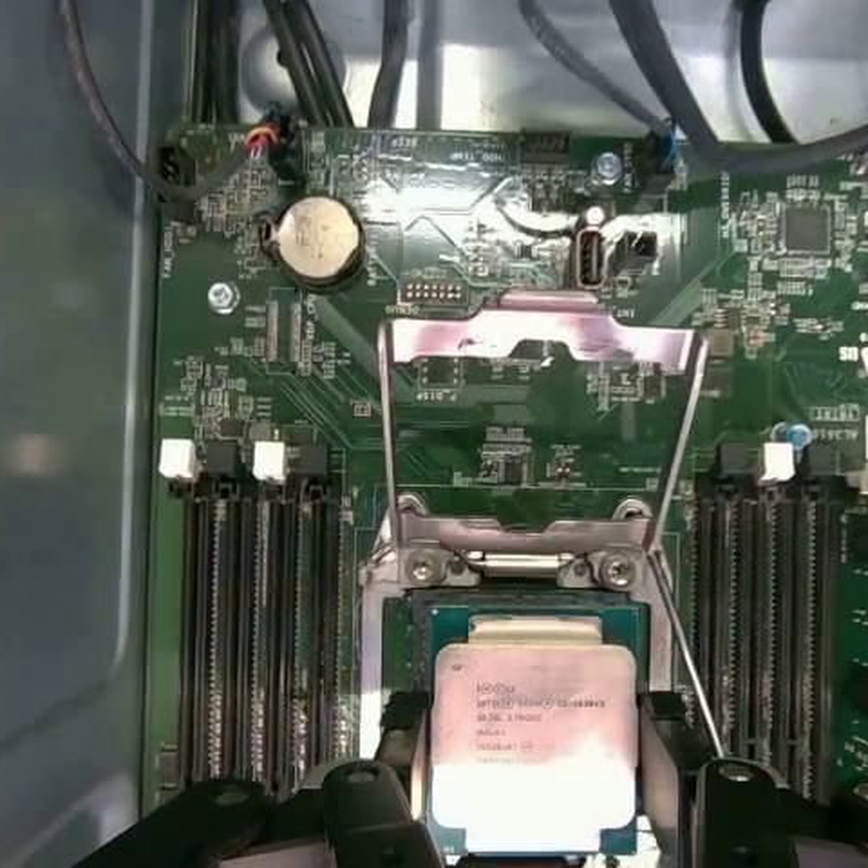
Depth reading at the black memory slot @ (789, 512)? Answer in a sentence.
The z-distance from the camera to the black memory slot @ (789, 512) is 17 cm.
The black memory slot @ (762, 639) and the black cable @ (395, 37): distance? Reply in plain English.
Straight-line distance, the black memory slot @ (762, 639) to the black cable @ (395, 37): 18 cm.
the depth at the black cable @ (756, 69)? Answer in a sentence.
The picture puts the black cable @ (756, 69) at a depth of 19 cm.
